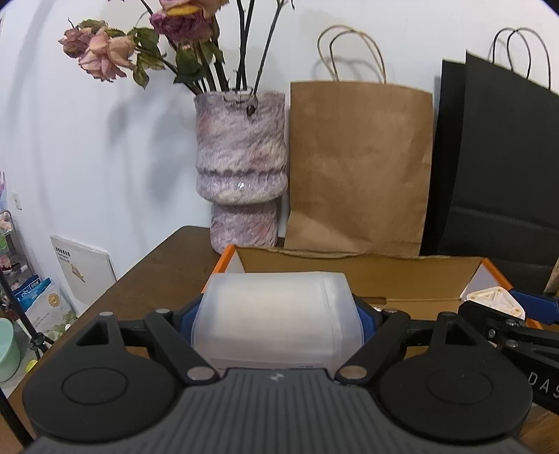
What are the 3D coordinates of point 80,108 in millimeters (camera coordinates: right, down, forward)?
(-518, -328, 478)

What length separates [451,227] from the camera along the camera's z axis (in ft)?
0.923

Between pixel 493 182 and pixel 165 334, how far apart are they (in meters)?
0.366

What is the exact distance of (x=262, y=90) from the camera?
1.235 feet

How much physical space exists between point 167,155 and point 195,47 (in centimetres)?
28.4

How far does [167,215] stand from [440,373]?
0.575 metres

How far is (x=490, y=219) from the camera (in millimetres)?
260

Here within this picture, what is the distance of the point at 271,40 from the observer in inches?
13.17

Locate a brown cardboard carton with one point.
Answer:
[349,276]

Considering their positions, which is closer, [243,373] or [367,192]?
[243,373]

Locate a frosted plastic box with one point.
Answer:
(275,315)

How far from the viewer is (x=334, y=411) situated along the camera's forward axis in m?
0.045

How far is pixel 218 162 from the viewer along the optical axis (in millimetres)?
312

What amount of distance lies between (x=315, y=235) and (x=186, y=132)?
0.305 meters

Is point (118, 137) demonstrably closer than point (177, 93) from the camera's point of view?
No

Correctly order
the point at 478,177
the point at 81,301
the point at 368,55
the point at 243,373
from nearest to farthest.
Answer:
the point at 243,373, the point at 478,177, the point at 368,55, the point at 81,301

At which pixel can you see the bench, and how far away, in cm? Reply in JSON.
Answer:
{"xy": [153, 278], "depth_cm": 34.4}

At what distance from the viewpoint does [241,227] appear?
0.368m

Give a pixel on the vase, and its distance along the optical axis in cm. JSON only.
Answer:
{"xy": [241, 167], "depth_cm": 31.2}

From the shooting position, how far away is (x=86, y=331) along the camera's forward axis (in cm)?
7.0

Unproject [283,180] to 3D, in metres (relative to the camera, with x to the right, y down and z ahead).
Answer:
(0.007, -0.075, 0.360)
